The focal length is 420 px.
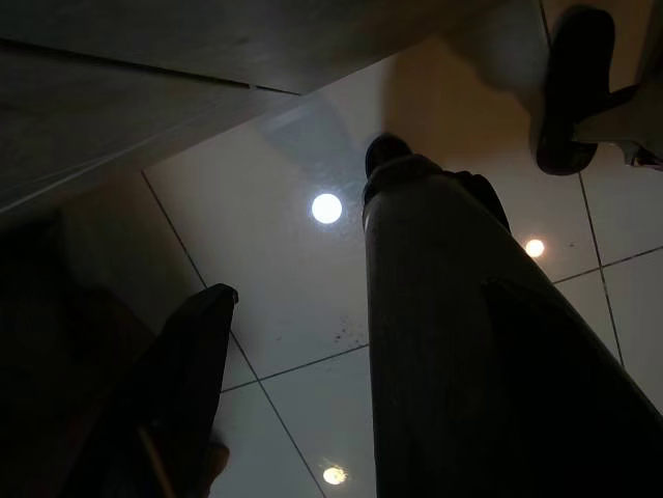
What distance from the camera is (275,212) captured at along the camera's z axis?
0.596m

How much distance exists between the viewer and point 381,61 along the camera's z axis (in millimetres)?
514

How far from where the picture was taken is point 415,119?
53.9 cm

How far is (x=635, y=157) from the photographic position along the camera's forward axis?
1.483 ft

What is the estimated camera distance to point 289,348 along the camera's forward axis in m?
0.670

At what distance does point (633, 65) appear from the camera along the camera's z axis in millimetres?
501

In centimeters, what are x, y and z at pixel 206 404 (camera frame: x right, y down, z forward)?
(-2.6, 3.2, 8.6)

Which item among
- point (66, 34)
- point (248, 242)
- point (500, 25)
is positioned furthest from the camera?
point (248, 242)

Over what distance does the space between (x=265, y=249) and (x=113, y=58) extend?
1.683 ft

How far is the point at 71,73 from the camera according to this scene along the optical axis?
10.3cm

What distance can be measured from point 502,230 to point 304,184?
43.0 cm

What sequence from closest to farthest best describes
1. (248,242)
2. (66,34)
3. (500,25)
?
(66,34) < (500,25) < (248,242)

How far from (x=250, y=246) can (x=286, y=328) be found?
14.3cm

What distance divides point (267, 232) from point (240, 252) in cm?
5.2

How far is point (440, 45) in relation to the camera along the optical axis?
506 mm

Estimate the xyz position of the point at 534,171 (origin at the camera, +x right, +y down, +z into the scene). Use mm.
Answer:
(267, -105, 557)

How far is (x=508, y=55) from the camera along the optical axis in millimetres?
511

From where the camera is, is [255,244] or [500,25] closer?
[500,25]

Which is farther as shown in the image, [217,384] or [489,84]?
[489,84]

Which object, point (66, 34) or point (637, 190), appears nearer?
point (66, 34)

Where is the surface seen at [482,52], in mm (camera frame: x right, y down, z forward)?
(181, -242, 509)

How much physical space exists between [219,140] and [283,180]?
100 millimetres

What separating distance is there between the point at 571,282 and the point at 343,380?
14.75 inches
